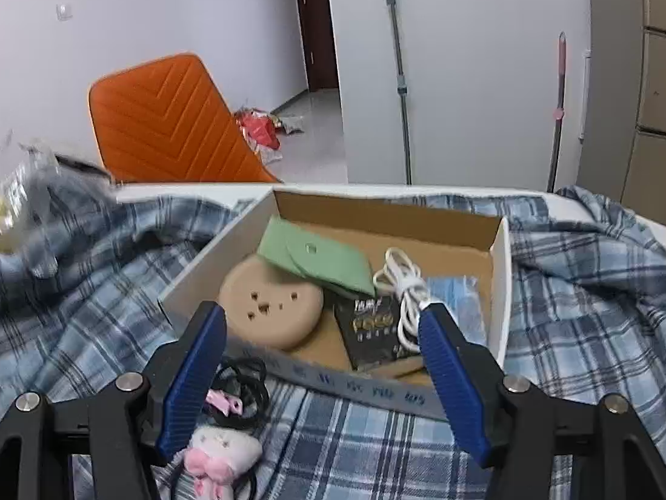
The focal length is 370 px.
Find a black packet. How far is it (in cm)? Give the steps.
Location: (372, 324)
Edge pixels: (341, 338), (397, 325)
Apparent span = √((397 - 341)² + (338 - 325)²) = 57 px
Physical span ≈ 3.9 cm
Distance from the camera = focal length · physical span / apparent span = 370 · 3.9 / 57 = 25.3 cm
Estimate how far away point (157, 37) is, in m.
1.998
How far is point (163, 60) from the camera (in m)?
0.877
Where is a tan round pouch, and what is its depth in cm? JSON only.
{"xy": [269, 301], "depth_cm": 27.3}
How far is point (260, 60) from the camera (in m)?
3.205
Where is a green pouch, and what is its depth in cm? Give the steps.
Location: (317, 258)
Edge pixels: (263, 235), (373, 282)
Apparent span = √((373 - 263)² + (282 - 235)²) = 120 px
Physical span ≈ 9.6 cm
Distance from the camera = focal length · physical span / apparent span = 370 · 9.6 / 120 = 29.6 cm
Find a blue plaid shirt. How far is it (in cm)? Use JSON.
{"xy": [34, 317], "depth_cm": 28.9}
